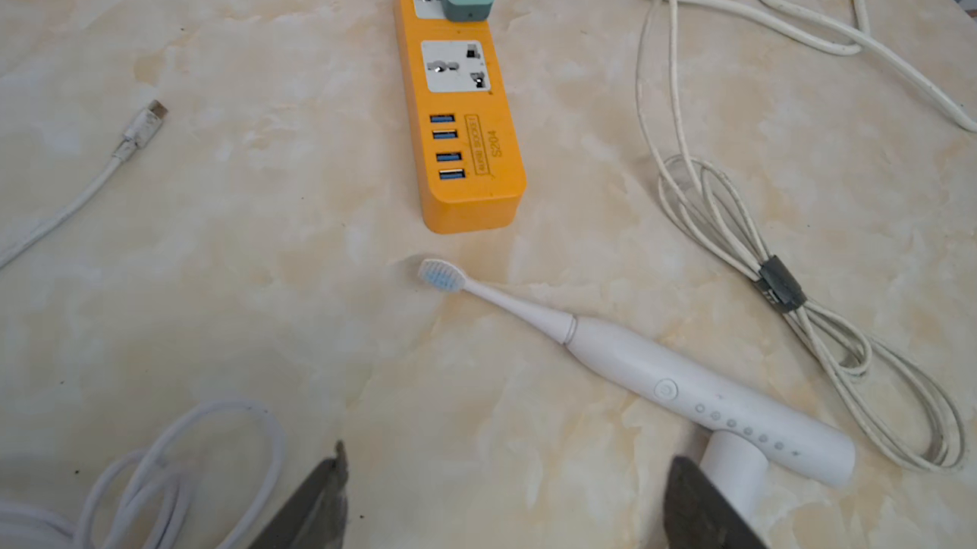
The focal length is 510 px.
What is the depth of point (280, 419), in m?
0.212
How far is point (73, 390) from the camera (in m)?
0.202
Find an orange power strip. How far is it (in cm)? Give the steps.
Pixel: (463, 130)
Opposite edges: (407, 99), (502, 85)
Apparent size = sqrt((502 - 407)**2 + (99 - 85)**2) = 96 px
True size ~ 5.1 cm
Distance from the camera = focal length * true size / apparent size = 510 * 5.1 / 96 = 27.1 cm
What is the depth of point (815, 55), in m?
0.394
